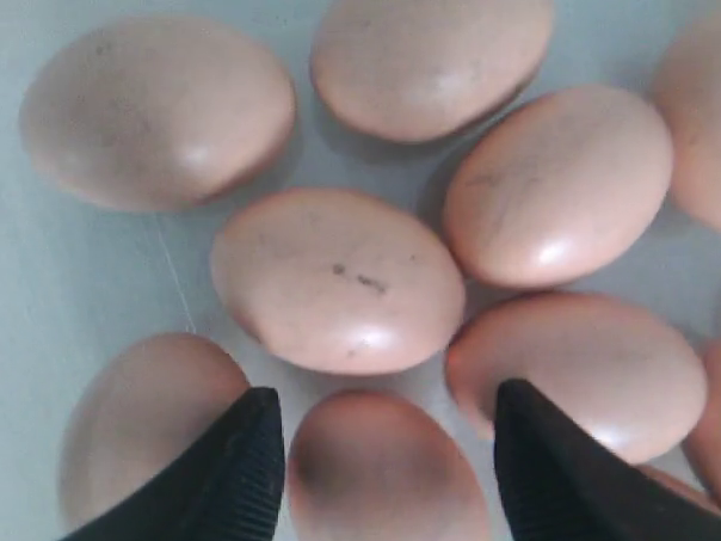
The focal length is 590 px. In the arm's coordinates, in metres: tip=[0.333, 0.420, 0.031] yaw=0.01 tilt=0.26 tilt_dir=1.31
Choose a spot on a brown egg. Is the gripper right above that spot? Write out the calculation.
Brown egg: pixel (155, 112)
Going straight down, the gripper lands at: (387, 427)
Error right in the picture: about -0.047 m
Error up in the picture: about 0.062 m
Picture right, in the arm's axes = (cos(yaw), sin(yaw)) = (cos(0.01), sin(0.01)) = (1.000, 0.010)
Picture up, in the arm's axes = (-sin(yaw), cos(yaw)) = (-0.010, 1.000)
Move = error right * picture right + error up * picture up = -0.047 * (1.000, 0.010) + 0.062 * (-0.010, 1.000) = (-0.048, 0.062) m
Goal = tip + move = (0.333, 0.420) + (-0.048, 0.062) = (0.285, 0.482) m
Distance to move = sqrt((-0.048)^2 + 0.062^2) = 0.078 m
Lined up (within 0.02 m)? 0.078 >= 0.02, so no
